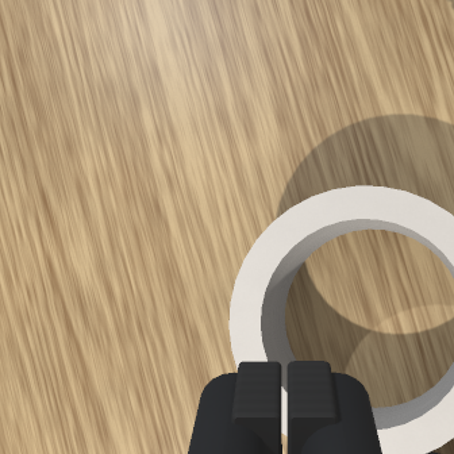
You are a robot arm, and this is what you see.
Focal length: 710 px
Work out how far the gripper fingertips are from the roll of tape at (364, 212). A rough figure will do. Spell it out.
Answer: six inches
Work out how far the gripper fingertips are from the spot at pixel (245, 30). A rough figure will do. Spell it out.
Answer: nine inches
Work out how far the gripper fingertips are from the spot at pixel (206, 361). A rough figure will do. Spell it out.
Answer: eight inches
